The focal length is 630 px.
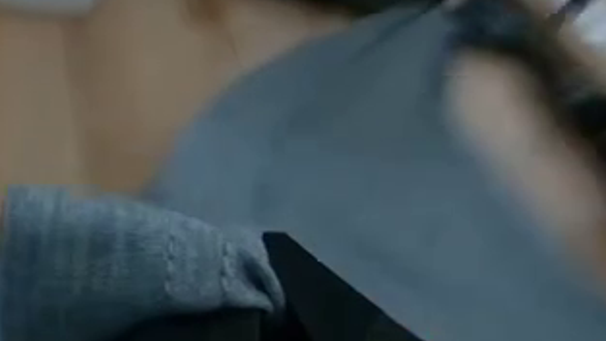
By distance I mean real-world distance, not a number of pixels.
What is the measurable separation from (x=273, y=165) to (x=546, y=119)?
39.7cm

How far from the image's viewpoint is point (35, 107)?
32.5 cm

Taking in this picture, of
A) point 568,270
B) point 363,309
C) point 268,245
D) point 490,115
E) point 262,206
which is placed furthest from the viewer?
point 490,115

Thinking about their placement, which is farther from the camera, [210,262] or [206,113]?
[206,113]

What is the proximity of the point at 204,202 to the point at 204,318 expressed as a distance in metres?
0.270

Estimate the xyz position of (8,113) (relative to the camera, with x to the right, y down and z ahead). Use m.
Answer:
(-0.155, -0.030, 0.312)

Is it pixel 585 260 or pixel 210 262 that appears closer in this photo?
pixel 210 262

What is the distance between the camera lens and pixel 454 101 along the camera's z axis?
1.964 feet

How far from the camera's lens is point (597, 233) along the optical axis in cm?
56.8

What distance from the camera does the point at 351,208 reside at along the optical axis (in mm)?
409

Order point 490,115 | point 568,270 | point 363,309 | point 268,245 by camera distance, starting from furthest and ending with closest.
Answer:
point 490,115
point 568,270
point 268,245
point 363,309

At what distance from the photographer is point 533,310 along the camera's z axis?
439mm

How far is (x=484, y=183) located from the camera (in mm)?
524

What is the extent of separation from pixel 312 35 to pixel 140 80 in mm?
203

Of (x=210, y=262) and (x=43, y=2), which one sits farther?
(x=43, y=2)

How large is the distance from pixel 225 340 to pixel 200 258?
19 mm

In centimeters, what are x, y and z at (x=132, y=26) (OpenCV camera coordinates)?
(-11.9, -10.1, 42.3)

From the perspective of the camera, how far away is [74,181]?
30.7cm

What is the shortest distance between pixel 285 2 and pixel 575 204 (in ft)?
0.999

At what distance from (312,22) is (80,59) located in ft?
0.822

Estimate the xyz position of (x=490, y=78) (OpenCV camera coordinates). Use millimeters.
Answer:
(190, -96, 686)

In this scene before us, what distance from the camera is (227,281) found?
8.1 cm

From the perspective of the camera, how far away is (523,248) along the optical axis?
1.596ft
